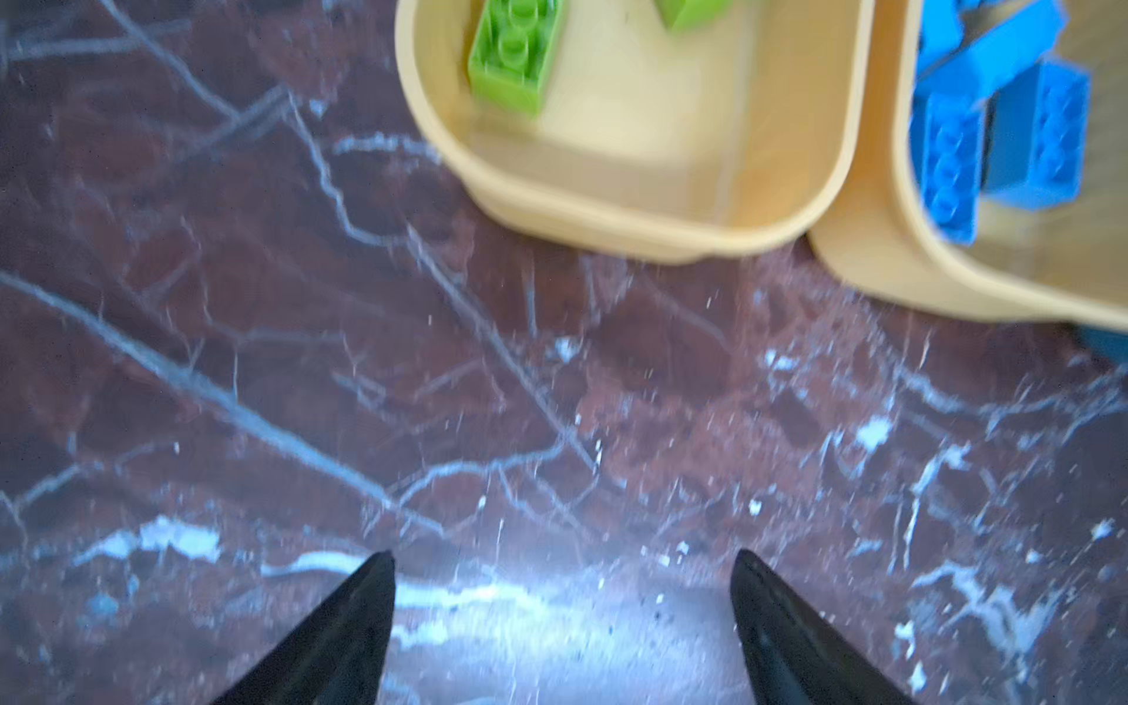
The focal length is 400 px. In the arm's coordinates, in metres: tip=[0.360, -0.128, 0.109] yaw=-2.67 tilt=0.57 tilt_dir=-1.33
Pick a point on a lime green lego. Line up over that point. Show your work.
Lime green lego: at (519, 27)
Going straight down, the gripper lands at: (528, 483)
Offset right in the picture ≈ -0.007 m
Offset up in the picture ≈ 0.190 m
Picture right, in the arm's axes = (cos(yaw), sin(yaw)) = (cos(-2.67), sin(-2.67)) = (-0.891, -0.454)
Picture up, in the arm's axes = (-sin(yaw), cos(yaw)) = (0.454, -0.891)
Move = offset right · picture right + offset up · picture up = -0.007 · (-0.891, -0.454) + 0.190 · (0.454, -0.891) = (0.092, -0.166) m
New position = tip + move = (0.360, -0.128) + (0.092, -0.166) = (0.452, -0.294) m
Distance to move = √(0.092² + (-0.166)²) = 0.190 m
Lined up before moving (within 0.02 m)? 0.190 ≥ 0.02, so no
